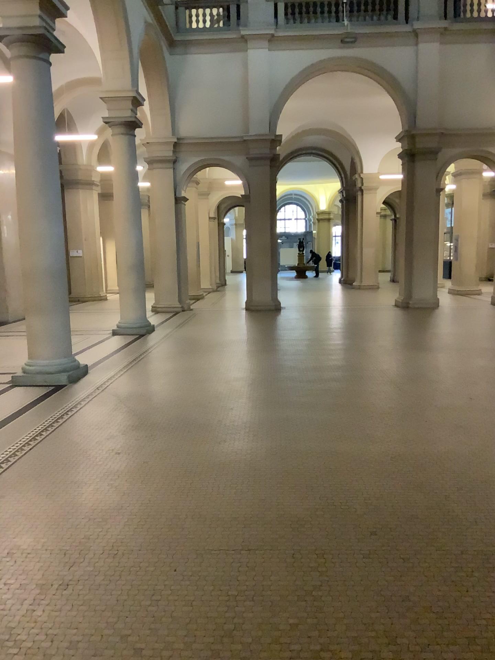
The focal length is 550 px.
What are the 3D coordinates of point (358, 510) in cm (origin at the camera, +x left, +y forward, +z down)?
(-68, 331, 113)

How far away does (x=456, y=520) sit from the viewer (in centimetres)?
316

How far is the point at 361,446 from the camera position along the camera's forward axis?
4418 millimetres

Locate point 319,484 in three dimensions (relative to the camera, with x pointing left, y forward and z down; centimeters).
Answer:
(-50, 370, 109)

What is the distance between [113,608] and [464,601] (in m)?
1.57

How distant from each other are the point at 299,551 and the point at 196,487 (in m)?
1.04

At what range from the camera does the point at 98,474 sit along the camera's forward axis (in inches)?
156

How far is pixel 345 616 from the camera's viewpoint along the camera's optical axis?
2355mm

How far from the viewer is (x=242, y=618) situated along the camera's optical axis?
92.7 inches

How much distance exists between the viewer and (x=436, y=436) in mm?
4590

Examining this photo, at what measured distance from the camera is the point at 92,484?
3773 millimetres

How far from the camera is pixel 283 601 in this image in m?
2.46

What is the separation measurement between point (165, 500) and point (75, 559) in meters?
0.77

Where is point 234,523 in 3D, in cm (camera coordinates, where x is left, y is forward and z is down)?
(7, 319, 117)

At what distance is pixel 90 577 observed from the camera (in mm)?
2680
